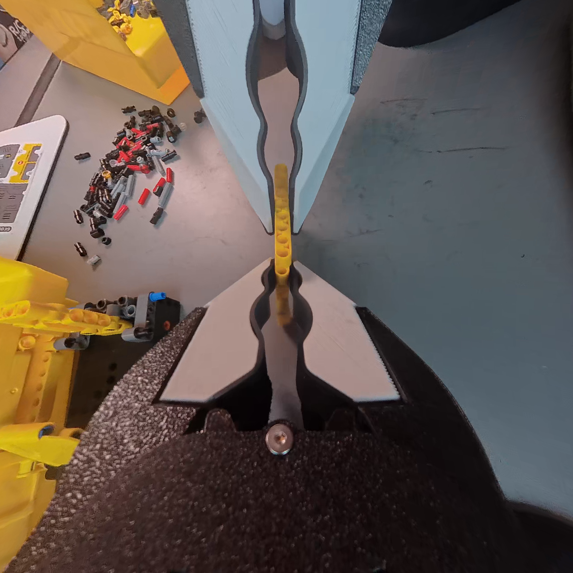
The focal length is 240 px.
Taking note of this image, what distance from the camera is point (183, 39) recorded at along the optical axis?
91 millimetres

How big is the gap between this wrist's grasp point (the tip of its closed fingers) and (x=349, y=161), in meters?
0.103

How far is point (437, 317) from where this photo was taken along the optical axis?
140mm

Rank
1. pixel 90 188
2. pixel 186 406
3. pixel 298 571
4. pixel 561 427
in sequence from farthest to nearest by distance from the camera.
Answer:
pixel 90 188 > pixel 561 427 > pixel 186 406 > pixel 298 571

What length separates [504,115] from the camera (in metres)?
0.169

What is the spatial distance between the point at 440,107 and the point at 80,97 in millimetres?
420

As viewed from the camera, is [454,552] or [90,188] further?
[90,188]

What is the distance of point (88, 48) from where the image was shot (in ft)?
0.833

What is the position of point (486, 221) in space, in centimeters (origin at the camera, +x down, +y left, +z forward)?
(-4.1, -12.5, 15.0)

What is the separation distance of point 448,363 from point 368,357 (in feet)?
0.285

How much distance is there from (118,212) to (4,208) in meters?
0.152

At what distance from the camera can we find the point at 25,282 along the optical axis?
0.508ft

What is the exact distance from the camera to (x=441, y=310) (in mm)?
141

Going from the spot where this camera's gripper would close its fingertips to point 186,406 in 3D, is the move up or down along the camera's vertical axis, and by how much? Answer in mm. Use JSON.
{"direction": "down", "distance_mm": 46}

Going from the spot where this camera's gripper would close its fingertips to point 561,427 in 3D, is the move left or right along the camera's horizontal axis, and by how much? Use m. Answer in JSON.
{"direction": "right", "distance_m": 0.130}

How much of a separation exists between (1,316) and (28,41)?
610mm

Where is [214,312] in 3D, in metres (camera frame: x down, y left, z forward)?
(0.010, 0.028, 0.094)

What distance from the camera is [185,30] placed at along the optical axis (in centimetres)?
9.0

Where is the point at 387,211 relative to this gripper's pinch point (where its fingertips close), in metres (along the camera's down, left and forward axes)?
(-0.038, -0.071, 0.015)

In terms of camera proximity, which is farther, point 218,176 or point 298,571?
point 218,176

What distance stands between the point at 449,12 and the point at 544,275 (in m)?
0.223

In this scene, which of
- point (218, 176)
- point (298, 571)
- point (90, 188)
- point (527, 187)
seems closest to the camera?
point (298, 571)

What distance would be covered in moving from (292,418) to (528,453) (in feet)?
0.375

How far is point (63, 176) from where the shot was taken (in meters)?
0.268

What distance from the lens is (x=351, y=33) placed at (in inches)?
3.60

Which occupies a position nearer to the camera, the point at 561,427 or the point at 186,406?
the point at 186,406

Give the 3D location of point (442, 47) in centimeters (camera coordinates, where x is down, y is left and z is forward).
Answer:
(-19.9, -13.0, 20.1)
